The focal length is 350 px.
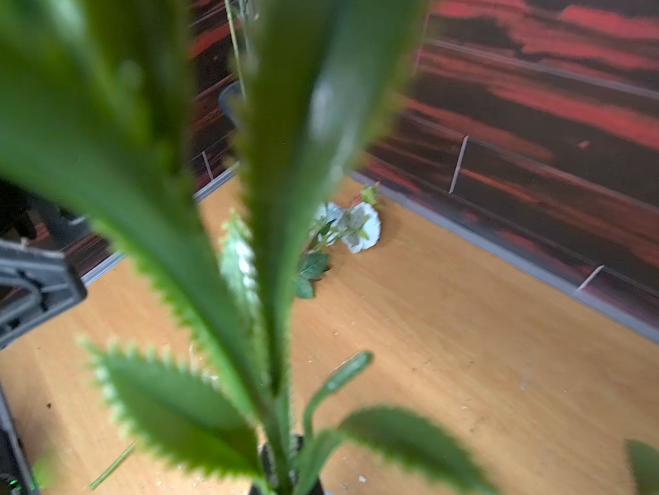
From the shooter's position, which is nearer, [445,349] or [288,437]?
[288,437]

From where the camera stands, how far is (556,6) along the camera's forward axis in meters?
0.411

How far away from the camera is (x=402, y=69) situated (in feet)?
0.236

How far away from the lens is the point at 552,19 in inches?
16.53

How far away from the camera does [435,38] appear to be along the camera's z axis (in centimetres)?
50.8

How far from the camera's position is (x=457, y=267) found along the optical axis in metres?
0.605

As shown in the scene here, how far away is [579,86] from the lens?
44.1 cm

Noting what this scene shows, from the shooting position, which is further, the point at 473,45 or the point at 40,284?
the point at 473,45

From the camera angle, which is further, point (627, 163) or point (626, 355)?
point (626, 355)

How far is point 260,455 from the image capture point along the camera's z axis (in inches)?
3.43

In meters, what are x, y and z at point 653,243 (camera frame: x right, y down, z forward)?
(0.385, -0.002, 0.489)

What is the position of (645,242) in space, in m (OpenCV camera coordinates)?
(0.381, -0.004, 0.495)

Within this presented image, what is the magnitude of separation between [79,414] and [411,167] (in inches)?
26.20

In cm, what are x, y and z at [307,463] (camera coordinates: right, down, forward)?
(-0.6, 4.8, 8.0)

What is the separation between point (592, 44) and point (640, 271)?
11.08 inches

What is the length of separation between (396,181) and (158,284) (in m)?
0.669

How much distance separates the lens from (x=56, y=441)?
43.3 cm

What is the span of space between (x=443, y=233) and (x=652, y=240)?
25.1 centimetres

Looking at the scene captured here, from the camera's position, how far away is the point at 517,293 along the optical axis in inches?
22.60

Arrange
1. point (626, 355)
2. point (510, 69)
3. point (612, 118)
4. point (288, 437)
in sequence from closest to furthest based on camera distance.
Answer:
point (288, 437)
point (612, 118)
point (510, 69)
point (626, 355)

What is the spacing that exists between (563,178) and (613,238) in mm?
96

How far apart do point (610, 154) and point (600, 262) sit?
15.3 cm

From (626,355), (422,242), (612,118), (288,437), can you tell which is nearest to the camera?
(288,437)
